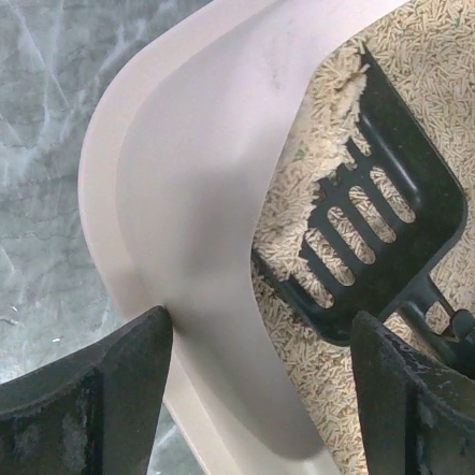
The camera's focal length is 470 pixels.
Prompt: What's the along-axis gap between the gripper tips and the litter box at 197,140?
Response: 0.3 inches

Prompt: Determine the left-right offset of the litter box at 197,140 from the fingertips.
Response: Left 0.5 inches

